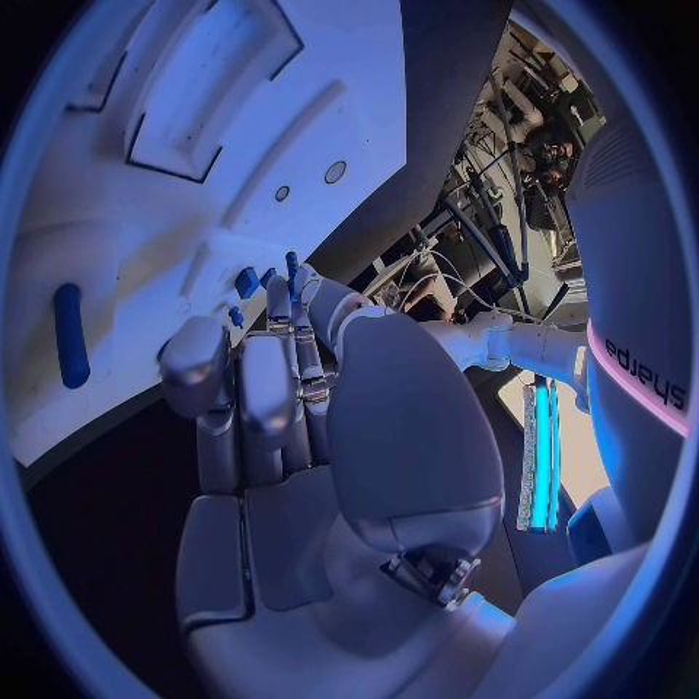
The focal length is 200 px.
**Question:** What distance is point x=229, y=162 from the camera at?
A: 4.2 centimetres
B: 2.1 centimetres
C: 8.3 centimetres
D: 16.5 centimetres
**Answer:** C

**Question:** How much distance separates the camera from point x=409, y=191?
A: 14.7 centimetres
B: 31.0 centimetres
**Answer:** B

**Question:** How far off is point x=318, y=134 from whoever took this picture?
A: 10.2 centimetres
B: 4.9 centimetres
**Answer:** A

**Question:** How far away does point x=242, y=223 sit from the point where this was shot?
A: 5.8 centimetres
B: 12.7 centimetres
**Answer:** B

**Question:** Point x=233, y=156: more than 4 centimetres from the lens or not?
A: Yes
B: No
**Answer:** A

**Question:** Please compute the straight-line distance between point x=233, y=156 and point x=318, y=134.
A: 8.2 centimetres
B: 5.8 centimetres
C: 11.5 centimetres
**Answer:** B

